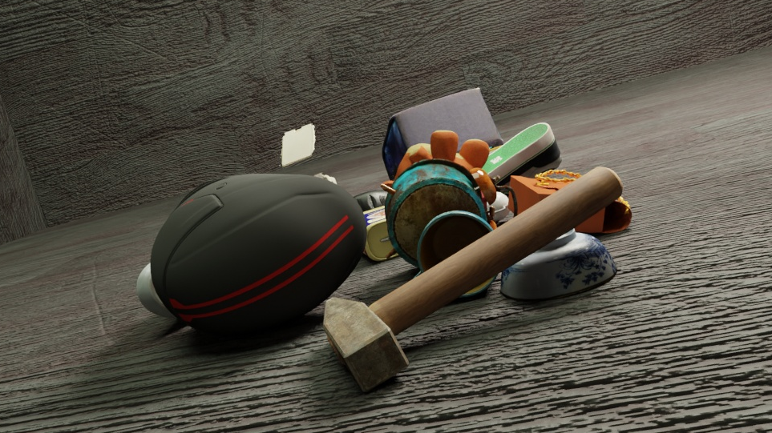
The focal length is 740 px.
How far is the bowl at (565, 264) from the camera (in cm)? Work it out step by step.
Edge pixels: (508, 297), (601, 242)
True size ~ 10.4 cm
Apparent size = sqrt((601 - 508)**2 + (297 - 242)**2) = 108 px
Depth = focal length * true size / apparent size = 740 * 10.4 / 108 = 71.3 cm
